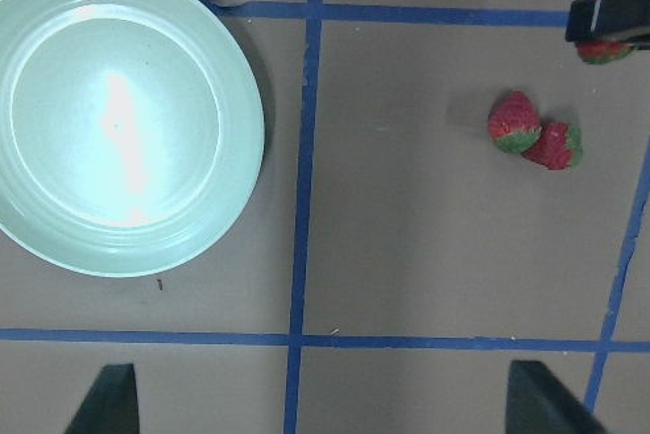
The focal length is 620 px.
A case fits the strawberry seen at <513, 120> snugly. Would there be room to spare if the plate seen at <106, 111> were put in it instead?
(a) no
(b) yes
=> a
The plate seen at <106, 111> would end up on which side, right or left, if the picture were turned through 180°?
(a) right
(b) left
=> a
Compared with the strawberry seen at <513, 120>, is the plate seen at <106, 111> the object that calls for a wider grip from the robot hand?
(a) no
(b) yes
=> b
